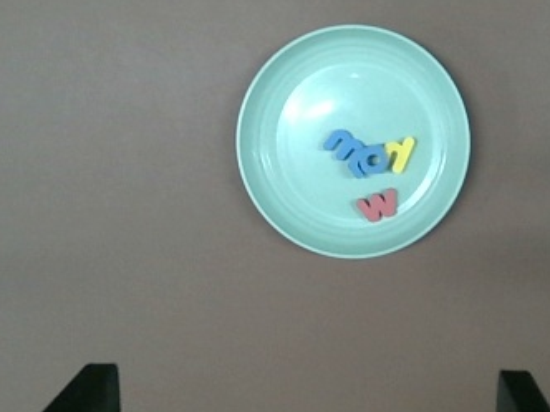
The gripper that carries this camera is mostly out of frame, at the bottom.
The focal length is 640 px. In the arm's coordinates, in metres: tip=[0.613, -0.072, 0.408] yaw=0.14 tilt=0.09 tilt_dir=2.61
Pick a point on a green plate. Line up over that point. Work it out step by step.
Green plate: pixel (365, 81)
Going straight down, the gripper lands at: (370, 213)
Error right in the picture ≈ -0.003 m
Error up in the picture ≈ 0.117 m
Picture right, in the arm's axes = (cos(yaw), sin(yaw)) = (cos(0.14), sin(0.14)) = (0.990, 0.140)
Picture up, in the arm's axes = (-sin(yaw), cos(yaw)) = (-0.140, 0.990)
Move = error right × picture right + error up × picture up = -0.003 × (0.990, 0.140) + 0.117 × (-0.140, 0.990) = (-0.019, 0.115) m
Target = tip + move = (0.613, -0.072) + (-0.019, 0.115) = (0.594, 0.043) m
Length of the move = √((-0.019)² + 0.115²) = 0.117 m
Already lined up (within 0.02 m)? 0.117 ≥ 0.02, so no
